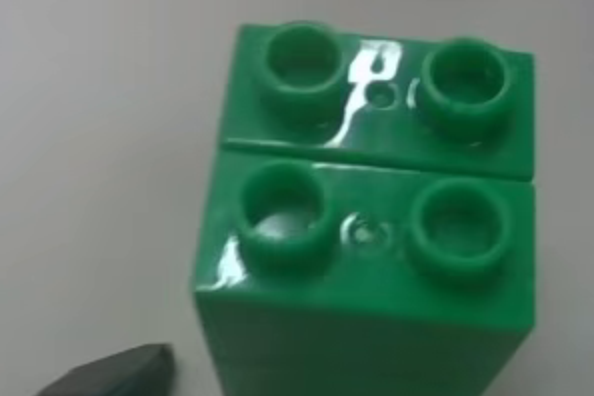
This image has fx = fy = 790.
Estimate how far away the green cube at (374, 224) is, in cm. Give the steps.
Real size ≈ 3.2 cm
Edges: (205, 208), (534, 240)
Apparent size = sqrt((534 - 205)^2 + (240 - 208)^2) = 331 px
Depth = focal length * real size / apparent size = 790 * 3.2 / 331 = 7.6 cm
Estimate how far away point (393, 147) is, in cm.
8.2
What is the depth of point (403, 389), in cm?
8.6
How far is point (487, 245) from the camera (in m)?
0.076
